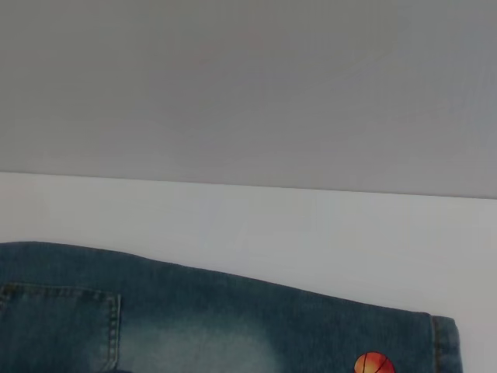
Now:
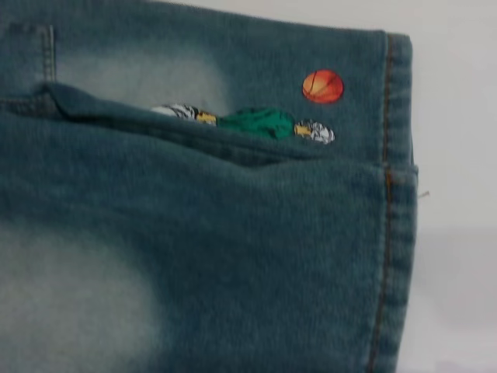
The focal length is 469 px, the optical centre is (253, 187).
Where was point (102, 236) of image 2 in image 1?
out of view
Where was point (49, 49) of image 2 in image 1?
[115, 319]
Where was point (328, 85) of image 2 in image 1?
[380, 369]
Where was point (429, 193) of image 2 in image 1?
out of view
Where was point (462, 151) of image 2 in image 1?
out of view
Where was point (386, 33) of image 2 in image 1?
[431, 317]
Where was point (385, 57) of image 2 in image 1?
[433, 343]
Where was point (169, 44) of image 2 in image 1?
[225, 317]
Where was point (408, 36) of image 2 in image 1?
[453, 321]
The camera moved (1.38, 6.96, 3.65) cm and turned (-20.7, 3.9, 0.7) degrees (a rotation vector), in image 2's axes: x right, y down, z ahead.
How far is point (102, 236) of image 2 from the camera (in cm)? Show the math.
In image 1: out of view, so can't triangulate
Estimated depth: about 27.3 cm
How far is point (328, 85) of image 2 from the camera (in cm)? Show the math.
In image 1: (380, 369)
Lens distortion: small
Corrected for the turn = (380, 369) rotated by (20.7, -3.9, -0.7) degrees = (340, 189)
Parallax in y = 189 - 85 = 104 px
Pixels from centre = 189 - 187 = 2 px
Depth = (focal length * move down - pixels from centre * move ahead) / parallax = (469 * 6.96 - 2 * 3.65) / 104 = (3264.24 - 7.3) / 104 = 3256.94 / 104 = 31.3 cm
